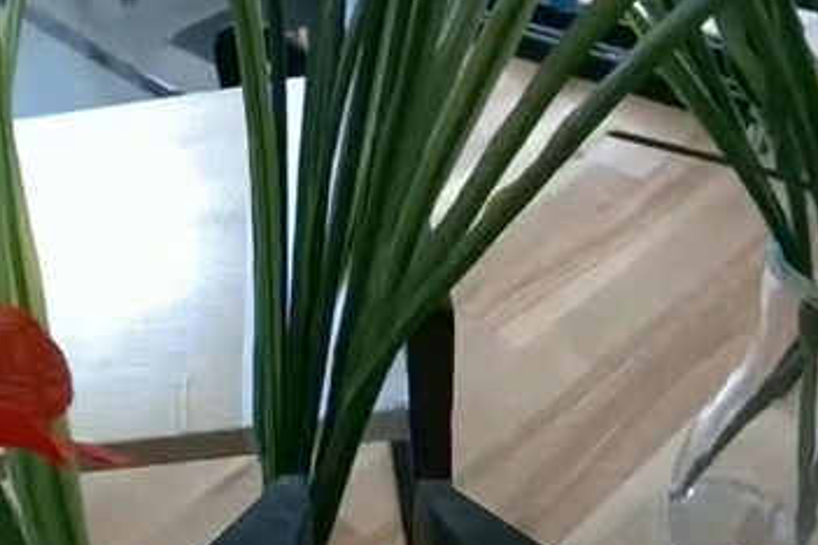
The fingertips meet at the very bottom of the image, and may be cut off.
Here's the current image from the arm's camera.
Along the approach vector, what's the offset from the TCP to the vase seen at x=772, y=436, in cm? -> I'd say 15.1cm.
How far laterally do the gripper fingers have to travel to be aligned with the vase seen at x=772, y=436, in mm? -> From here, 158mm right.
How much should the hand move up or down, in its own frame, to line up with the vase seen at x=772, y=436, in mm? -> It's 53mm down.
